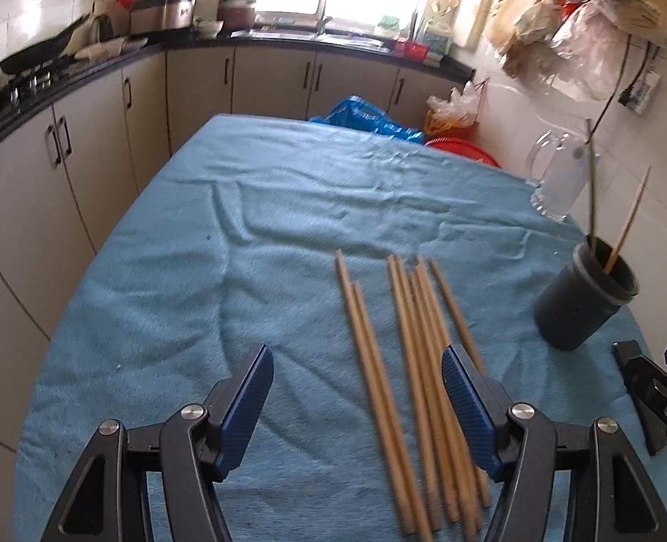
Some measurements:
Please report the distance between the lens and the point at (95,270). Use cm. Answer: around 22.1 centimeters
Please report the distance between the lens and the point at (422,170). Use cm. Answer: around 44.9 centimeters
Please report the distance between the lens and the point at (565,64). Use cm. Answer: around 53.5 centimeters
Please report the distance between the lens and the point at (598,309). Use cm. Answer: around 20.4 centimeters
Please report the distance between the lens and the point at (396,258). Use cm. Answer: around 29.5 centimeters
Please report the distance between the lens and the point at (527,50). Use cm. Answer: around 65.7 centimeters
